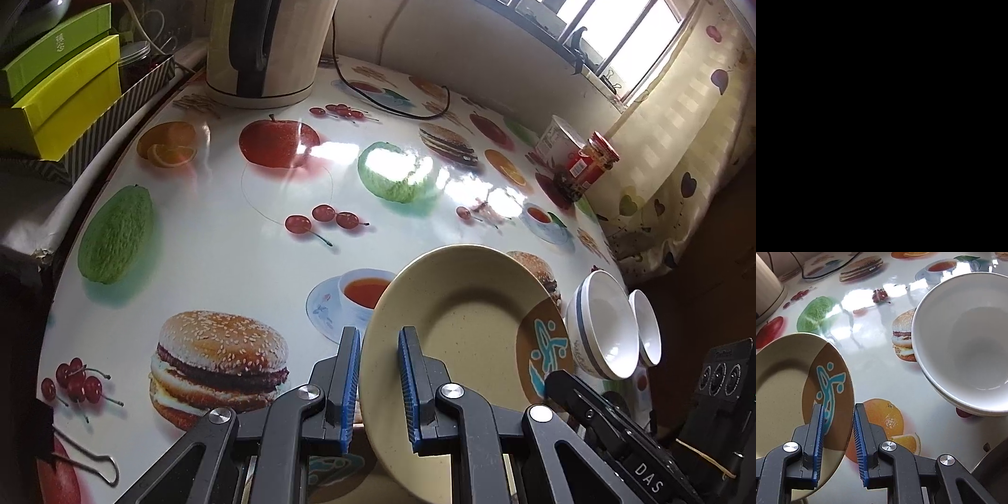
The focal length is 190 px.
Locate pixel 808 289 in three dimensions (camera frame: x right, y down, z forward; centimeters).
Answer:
(-15.3, -19.2, 36.1)

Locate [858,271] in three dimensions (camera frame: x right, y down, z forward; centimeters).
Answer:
(-3.6, -20.2, 32.5)

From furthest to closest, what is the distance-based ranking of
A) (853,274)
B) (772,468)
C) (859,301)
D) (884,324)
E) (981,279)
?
1. (853,274)
2. (859,301)
3. (884,324)
4. (981,279)
5. (772,468)

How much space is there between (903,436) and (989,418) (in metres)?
0.08

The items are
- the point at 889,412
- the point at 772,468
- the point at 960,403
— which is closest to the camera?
the point at 772,468

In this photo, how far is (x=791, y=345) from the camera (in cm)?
15.4

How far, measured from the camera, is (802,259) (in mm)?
480

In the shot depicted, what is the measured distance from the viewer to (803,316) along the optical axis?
0.31m

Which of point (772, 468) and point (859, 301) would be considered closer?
point (772, 468)

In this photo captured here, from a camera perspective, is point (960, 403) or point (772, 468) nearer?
point (772, 468)

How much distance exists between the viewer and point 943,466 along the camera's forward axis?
7.0 centimetres

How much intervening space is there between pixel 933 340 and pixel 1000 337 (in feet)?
0.19

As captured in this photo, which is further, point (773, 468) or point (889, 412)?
point (889, 412)

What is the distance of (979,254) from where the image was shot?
9.58 inches

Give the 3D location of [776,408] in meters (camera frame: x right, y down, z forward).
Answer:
(-0.088, 0.029, 0.145)

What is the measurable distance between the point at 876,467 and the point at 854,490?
10.2 cm

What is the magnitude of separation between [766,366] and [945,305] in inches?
6.66

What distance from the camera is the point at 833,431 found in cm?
11.3

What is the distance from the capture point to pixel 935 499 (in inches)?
2.53

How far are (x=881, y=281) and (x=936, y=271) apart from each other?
0.304ft

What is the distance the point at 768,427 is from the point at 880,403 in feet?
0.35

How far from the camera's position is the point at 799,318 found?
309 mm

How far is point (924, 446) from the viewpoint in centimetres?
15.6
